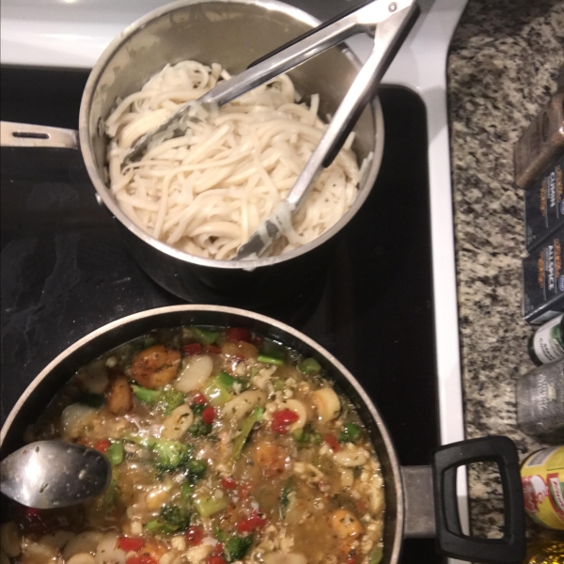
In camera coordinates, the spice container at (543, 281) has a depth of 24 in.
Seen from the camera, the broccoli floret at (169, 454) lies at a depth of 23 in.
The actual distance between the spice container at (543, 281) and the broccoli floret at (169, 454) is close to 11 in.
